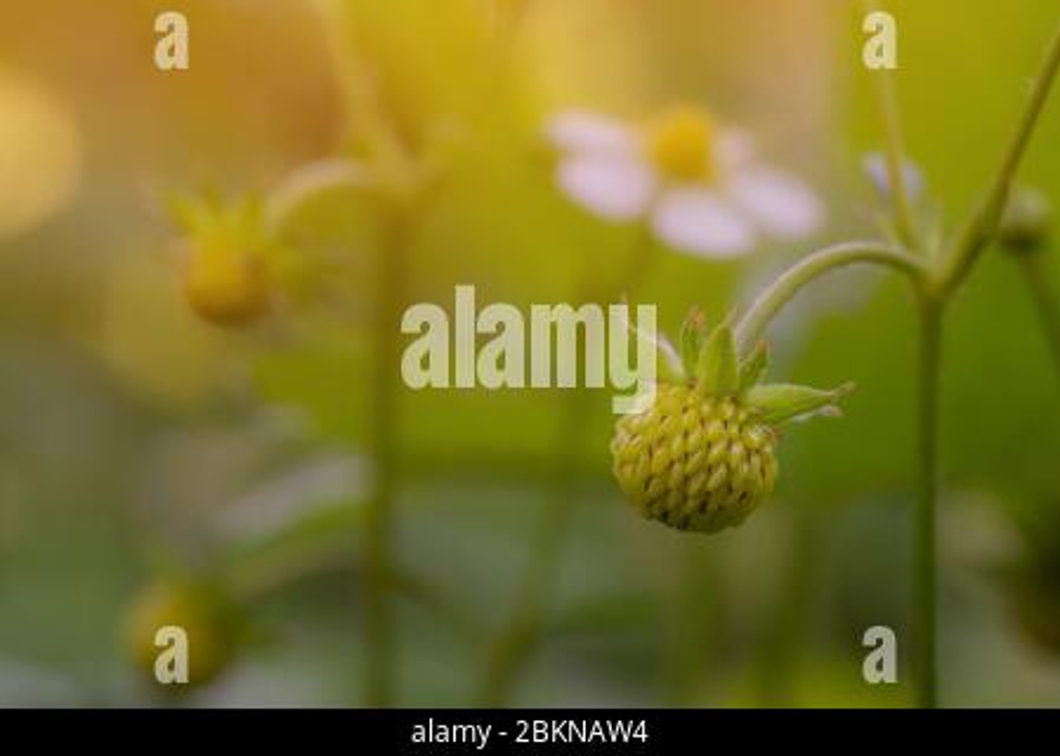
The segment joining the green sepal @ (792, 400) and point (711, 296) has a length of 3 inches.
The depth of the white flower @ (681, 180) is 9 inches.
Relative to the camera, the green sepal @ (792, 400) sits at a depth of 7 inches.
